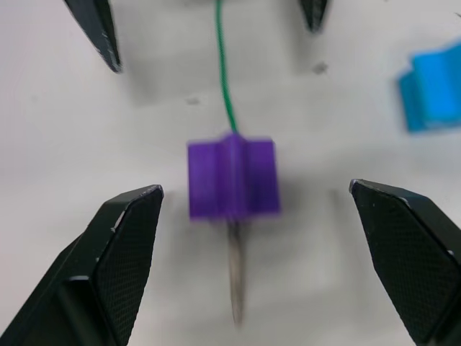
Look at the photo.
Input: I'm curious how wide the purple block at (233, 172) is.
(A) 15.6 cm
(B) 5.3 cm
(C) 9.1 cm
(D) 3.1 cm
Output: (D)
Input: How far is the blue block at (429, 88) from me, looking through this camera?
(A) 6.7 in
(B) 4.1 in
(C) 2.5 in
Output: (B)
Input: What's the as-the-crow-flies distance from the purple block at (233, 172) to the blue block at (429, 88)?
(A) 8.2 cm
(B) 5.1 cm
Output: (A)
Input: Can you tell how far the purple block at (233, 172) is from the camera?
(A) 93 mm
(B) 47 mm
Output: (A)
